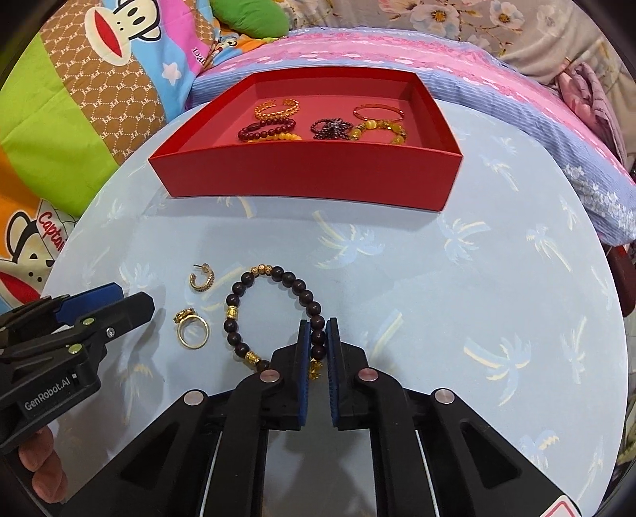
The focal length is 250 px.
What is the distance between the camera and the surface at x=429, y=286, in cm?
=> 13.3 cm.
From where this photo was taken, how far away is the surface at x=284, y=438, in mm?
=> 99 mm.
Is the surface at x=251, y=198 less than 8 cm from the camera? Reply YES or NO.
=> NO.
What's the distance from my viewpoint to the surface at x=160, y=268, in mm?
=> 158 mm.
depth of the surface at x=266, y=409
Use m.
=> 0.064 m.
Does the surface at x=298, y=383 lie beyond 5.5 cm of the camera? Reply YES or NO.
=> YES.
